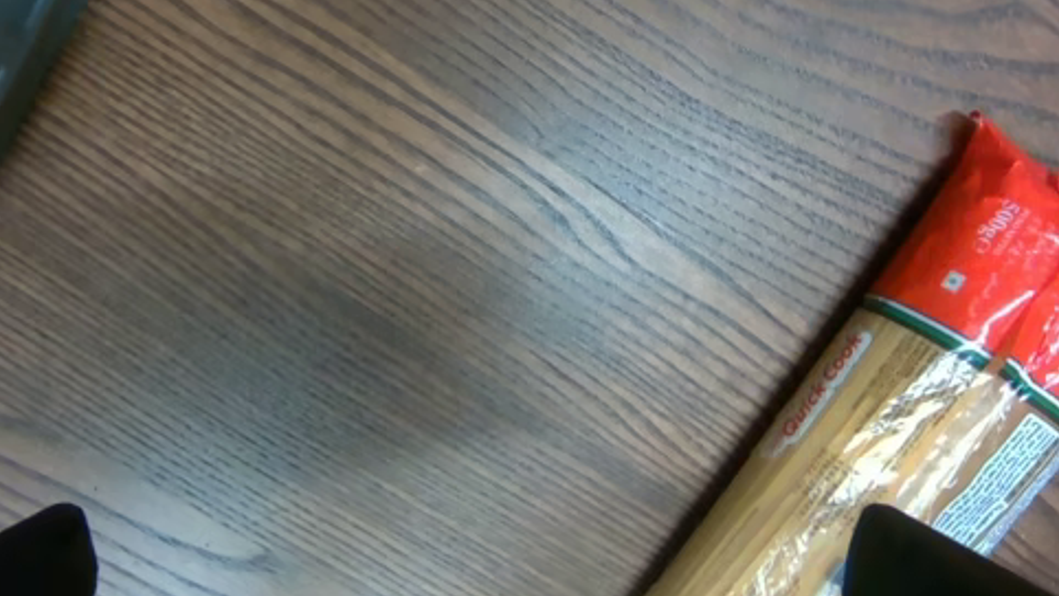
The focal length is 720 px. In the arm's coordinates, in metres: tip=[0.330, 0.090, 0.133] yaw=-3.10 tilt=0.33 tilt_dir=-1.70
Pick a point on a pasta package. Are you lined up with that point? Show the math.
Pasta package: at (963, 385)
Where the gripper would land: (433, 337)
Error right in the picture ~ 0.163 m
Error up in the picture ~ -0.010 m
Picture right, in the arm's axes = (cos(yaw), sin(yaw)) = (cos(-3.10), sin(-3.10)) = (-0.999, -0.042)
Picture up, in the arm's axes = (-sin(yaw), cos(yaw)) = (0.042, -0.999)
Move = error right * picture right + error up * picture up = 0.163 * (-0.999, -0.042) + (-0.010) * (0.042, -0.999) = (-0.163, 0.003) m
New position = tip + move = (0.330, 0.090) + (-0.163, 0.003) = (0.167, 0.093) m
Length of the move = sqrt((-0.163)**2 + 0.003**2) = 0.163 m
Lined up (within 0.02 m)? 0.163 >= 0.02, so no
